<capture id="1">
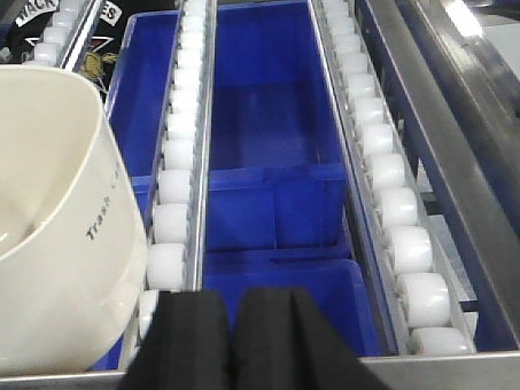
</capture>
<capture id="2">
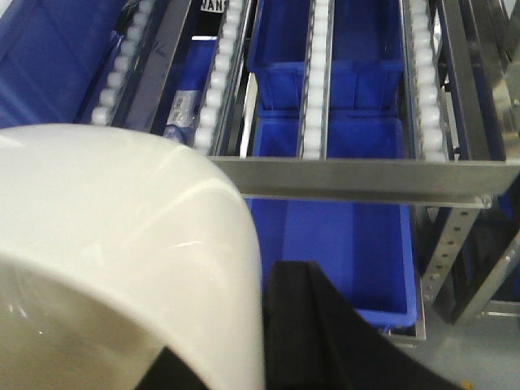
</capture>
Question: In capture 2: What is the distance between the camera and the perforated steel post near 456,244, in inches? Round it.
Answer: The perforated steel post near 456,244 sits about 29 inches away.

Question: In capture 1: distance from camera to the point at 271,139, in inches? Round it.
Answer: Somewhere near 37 inches.

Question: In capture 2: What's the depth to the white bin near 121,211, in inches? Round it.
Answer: Somewhere near 3 inches.

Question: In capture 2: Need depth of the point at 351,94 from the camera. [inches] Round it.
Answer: About 36 inches from the camera.

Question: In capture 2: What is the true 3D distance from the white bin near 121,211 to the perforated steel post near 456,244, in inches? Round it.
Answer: The distance is about 31 inches.

